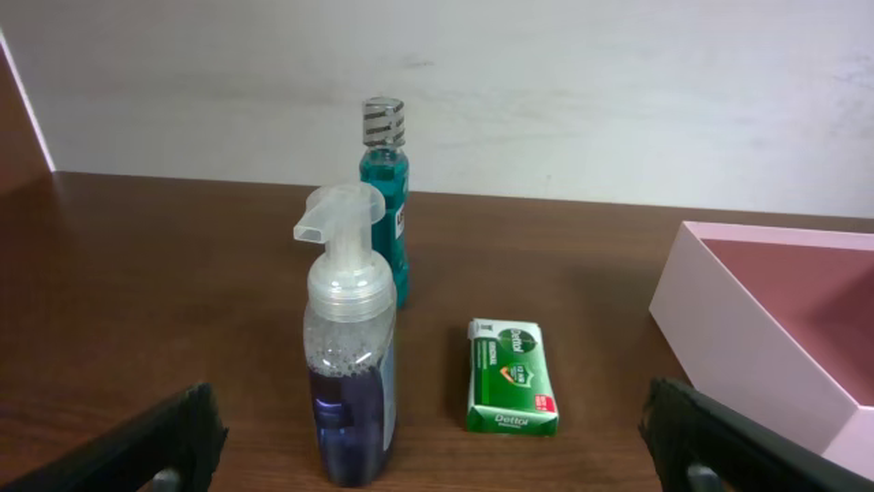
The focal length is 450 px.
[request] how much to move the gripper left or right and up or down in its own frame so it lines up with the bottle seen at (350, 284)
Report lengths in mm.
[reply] The alignment correction needed for the bottle seen at (350, 284) in gripper coordinates is 39 millimetres to the left and 31 millimetres down.
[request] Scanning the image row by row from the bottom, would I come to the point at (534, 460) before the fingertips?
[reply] Yes.
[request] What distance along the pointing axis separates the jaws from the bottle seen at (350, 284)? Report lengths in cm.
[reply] It's 10.0 centimetres.
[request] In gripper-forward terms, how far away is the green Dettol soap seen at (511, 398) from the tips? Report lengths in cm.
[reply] 14.0 centimetres more.
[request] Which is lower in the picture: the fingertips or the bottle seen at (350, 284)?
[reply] In the picture, the fingertips appear lower than the bottle seen at (350, 284).
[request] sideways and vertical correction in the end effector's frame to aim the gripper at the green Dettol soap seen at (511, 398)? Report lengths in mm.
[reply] It's 47 millimetres to the right and 138 millimetres down in the gripper's frame.
